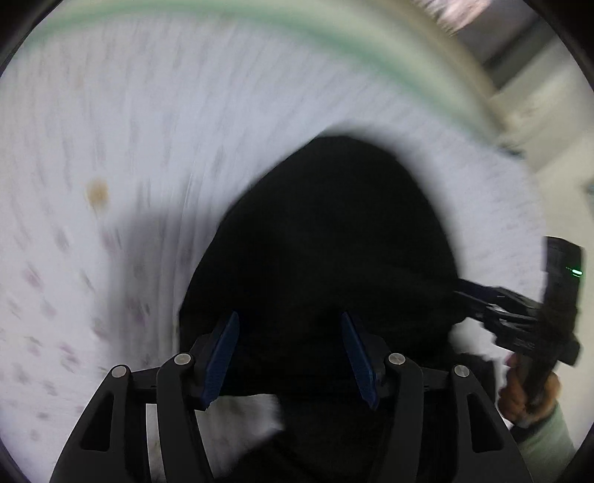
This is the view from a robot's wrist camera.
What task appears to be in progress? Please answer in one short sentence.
A dark, soft-looking item appears to be being handled with grippers.
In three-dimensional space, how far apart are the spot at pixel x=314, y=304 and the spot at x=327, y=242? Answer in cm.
The distance is about 4.0 cm.
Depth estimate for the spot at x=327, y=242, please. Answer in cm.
I'd say 14.4 cm.
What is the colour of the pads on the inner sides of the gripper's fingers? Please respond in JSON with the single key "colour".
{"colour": "blue"}
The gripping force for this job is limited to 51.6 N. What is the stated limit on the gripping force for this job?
51.6 N
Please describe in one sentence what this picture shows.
A black gripper with two fingers is positioned over a dark, soft-looking item on a pale, patterned surface, while a hand holds another black device at the right.
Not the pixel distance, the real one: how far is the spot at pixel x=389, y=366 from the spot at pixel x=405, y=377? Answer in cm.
I get 0.8 cm.
